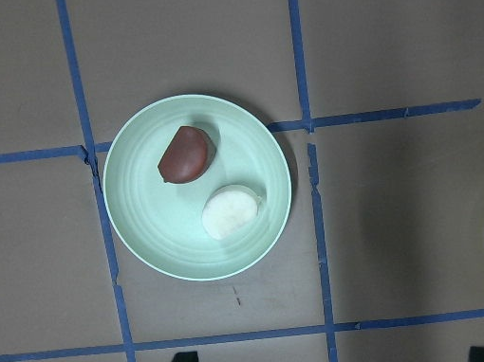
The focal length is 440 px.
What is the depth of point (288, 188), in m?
0.468
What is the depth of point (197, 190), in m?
0.488
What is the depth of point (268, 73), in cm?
46.9
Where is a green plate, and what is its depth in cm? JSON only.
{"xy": [154, 212], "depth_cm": 49.2}
